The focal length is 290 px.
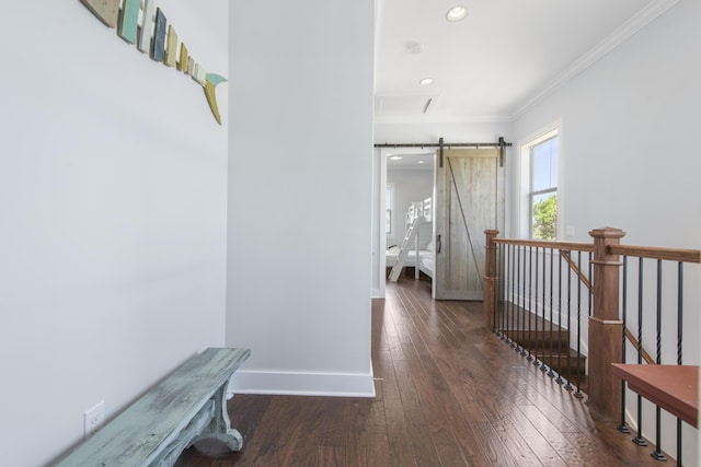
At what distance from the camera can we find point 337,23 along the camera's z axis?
5.93 ft

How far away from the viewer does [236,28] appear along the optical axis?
1813 mm

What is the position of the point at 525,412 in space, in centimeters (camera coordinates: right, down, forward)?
(101, 104, 167)

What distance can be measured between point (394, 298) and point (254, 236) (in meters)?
3.21

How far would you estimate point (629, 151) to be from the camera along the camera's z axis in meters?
2.47

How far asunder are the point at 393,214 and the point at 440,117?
3.75 m

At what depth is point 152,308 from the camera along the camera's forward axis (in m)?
1.20

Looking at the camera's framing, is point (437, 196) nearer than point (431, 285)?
Yes

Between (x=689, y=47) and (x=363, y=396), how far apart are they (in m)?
3.27

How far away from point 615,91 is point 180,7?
3441 millimetres

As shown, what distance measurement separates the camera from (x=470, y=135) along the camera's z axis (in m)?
4.32

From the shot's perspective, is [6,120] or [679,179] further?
[679,179]

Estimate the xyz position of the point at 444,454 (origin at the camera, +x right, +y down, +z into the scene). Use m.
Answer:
(0.44, 1.03, 1.34)

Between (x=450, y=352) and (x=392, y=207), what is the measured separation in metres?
5.63

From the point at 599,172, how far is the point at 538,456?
267 centimetres

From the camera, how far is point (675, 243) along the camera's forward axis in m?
2.09

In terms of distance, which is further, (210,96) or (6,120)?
(210,96)

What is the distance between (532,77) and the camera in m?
3.25

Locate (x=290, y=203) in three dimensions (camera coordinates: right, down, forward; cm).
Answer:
(-38, -19, 182)

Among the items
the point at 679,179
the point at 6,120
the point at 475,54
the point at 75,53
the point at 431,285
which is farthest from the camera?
the point at 431,285

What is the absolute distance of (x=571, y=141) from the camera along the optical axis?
3150 millimetres

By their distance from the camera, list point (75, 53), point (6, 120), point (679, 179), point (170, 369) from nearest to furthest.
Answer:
point (6, 120)
point (75, 53)
point (170, 369)
point (679, 179)

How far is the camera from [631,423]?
2402mm
